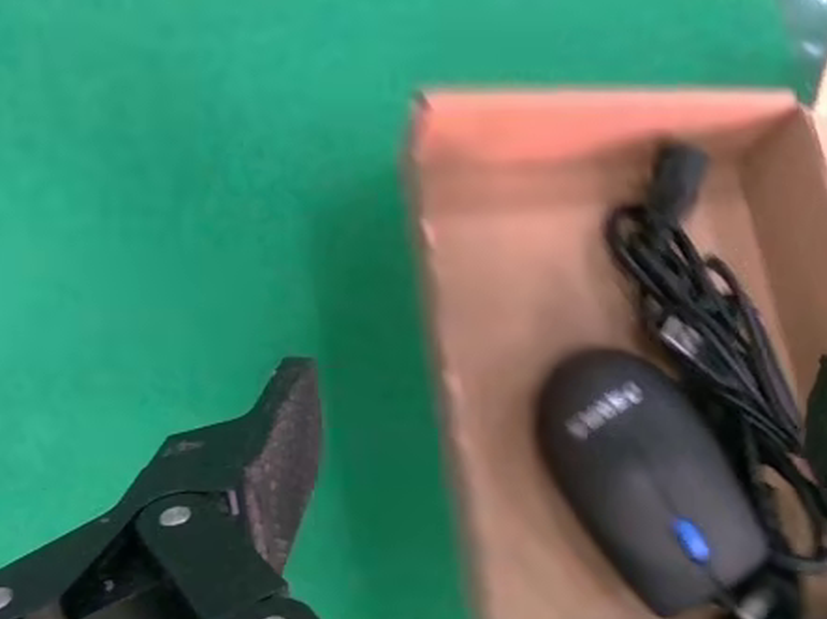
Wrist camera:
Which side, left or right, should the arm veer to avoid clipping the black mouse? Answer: left
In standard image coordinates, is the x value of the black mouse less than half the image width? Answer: no
